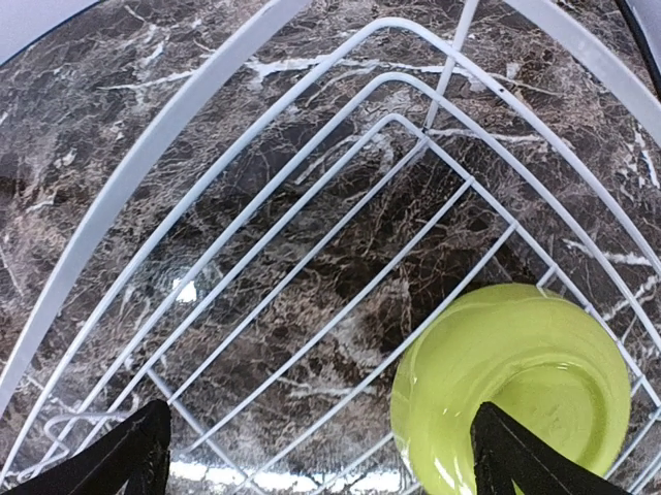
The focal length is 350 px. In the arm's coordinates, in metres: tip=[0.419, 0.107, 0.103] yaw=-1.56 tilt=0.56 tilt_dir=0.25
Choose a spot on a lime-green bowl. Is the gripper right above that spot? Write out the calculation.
Lime-green bowl: at (512, 345)
Where the gripper would land: (348, 363)
Gap right in the image ~ 0.063 m
Gap up in the image ~ 0.019 m
Image right, in the arm's axes = (cos(yaw), sin(yaw)) = (cos(-1.56), sin(-1.56)) = (0.011, -1.000)
Image up, in the arm's axes = (-sin(yaw), cos(yaw)) = (1.000, 0.011)
Move = gap right * image right + gap up * image up = 0.063 * (0.011, -1.000) + 0.019 * (1.000, 0.011) = (0.020, -0.063) m
New position = tip + move = (0.419, 0.107) + (0.020, -0.063) = (0.439, 0.044) m
Distance to move = sqrt(0.020**2 + (-0.063)**2) = 0.066 m
Lined up (within 0.02 m)? 0.066 >= 0.02, so no
